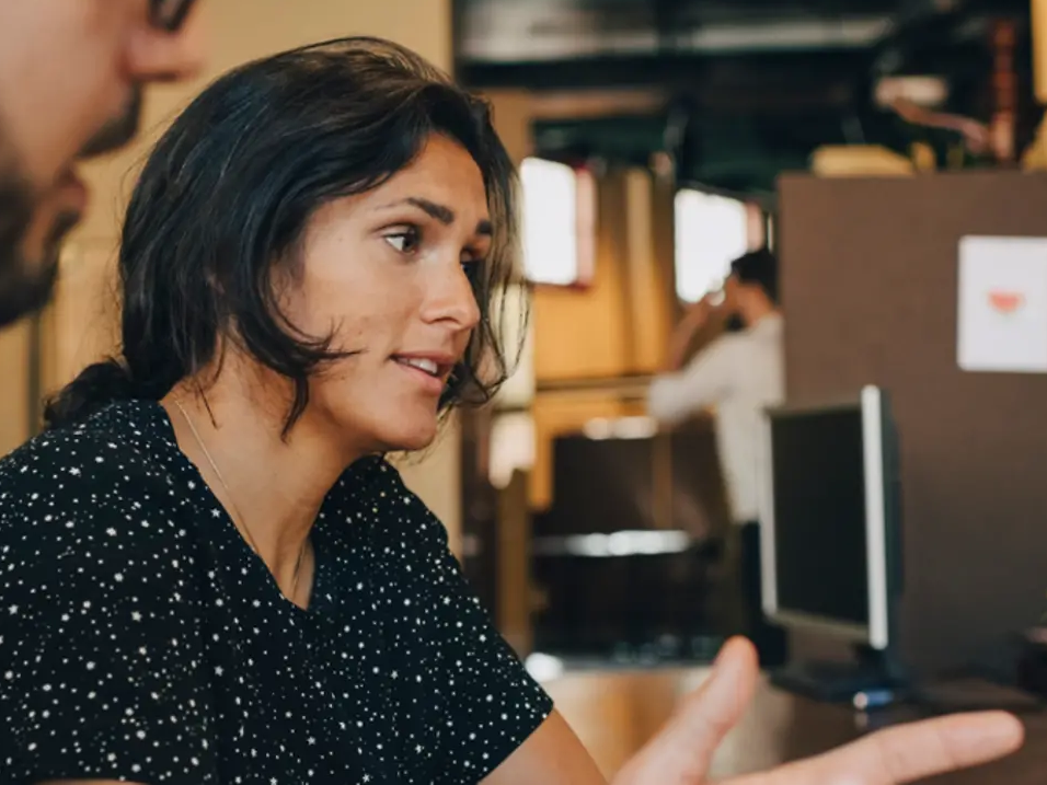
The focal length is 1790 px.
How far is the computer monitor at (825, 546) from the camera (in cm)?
217.2
